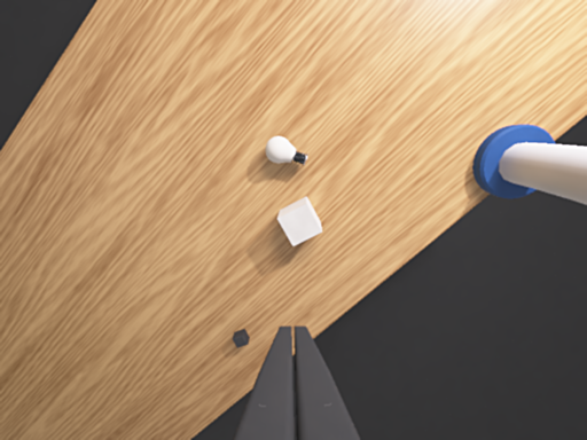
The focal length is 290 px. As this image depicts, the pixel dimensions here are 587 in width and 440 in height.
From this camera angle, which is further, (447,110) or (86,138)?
(86,138)

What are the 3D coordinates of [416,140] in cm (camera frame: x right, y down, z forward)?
(15.6, -10.1, 37.3)

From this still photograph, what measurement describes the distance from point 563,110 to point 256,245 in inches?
16.65

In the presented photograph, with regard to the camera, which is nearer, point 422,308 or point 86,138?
point 86,138

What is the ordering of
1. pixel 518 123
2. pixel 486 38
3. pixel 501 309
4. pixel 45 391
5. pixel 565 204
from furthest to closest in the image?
1. pixel 501 309
2. pixel 565 204
3. pixel 45 391
4. pixel 518 123
5. pixel 486 38

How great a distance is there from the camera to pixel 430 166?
1.253 ft

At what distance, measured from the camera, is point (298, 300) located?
1.463 feet

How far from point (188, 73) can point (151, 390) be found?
50.8 centimetres

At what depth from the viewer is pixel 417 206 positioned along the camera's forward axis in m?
0.40

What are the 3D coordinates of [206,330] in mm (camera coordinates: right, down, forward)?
(-138, 176, 467)

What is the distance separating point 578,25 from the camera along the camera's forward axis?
33.2cm

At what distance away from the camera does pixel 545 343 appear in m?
1.49

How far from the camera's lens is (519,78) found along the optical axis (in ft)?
1.15

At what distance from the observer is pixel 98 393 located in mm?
513

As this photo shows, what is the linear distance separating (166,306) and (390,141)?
406 millimetres

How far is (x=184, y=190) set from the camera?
15.85 inches

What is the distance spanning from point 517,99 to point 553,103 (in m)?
0.04

